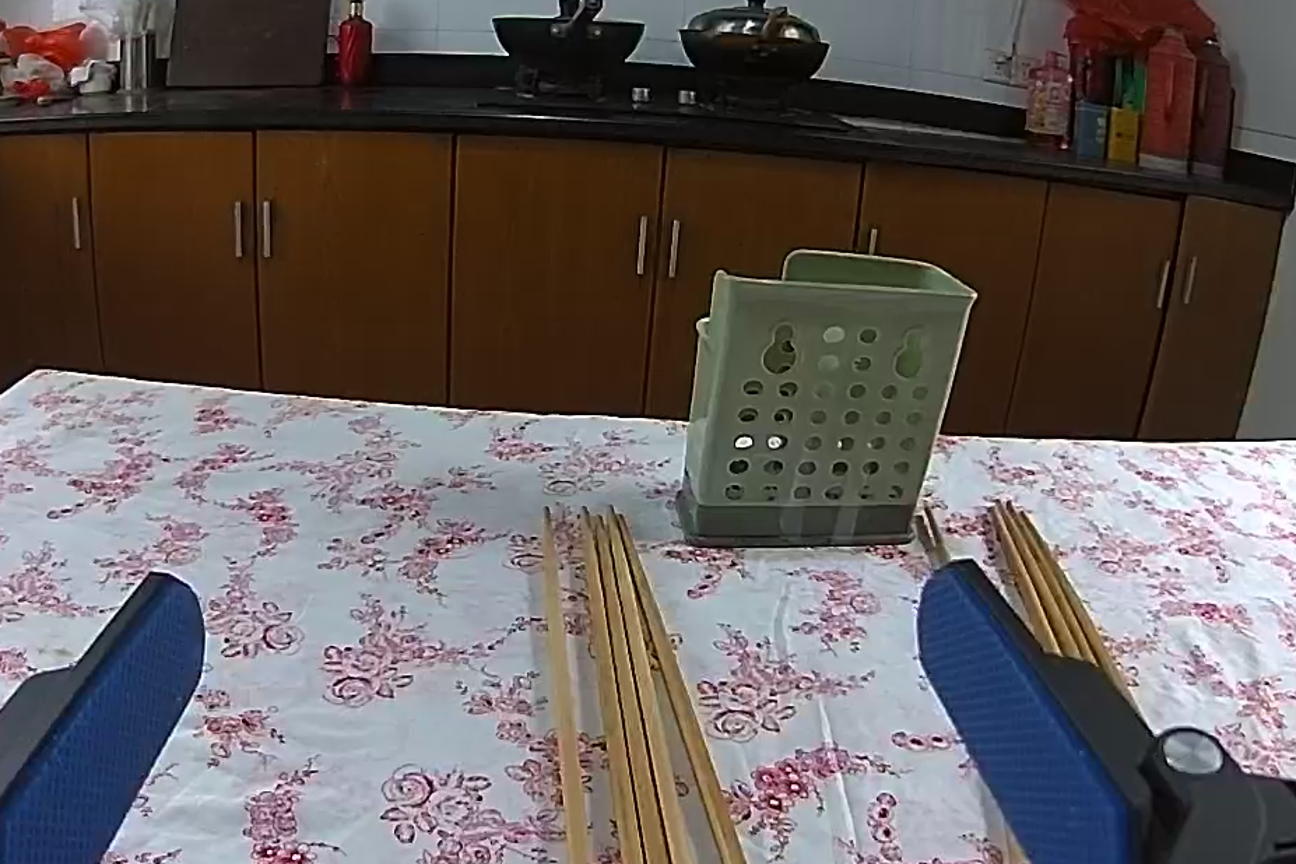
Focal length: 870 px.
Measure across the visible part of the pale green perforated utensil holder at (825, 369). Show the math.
Physical size ≈ 15.4 cm
Edges: (808, 545), (843, 253)
Apparent size = √((843 - 808)² + (545 - 253)²) = 294 px
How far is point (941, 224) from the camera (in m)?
1.539
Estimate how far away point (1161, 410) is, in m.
1.647
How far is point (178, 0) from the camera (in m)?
1.891
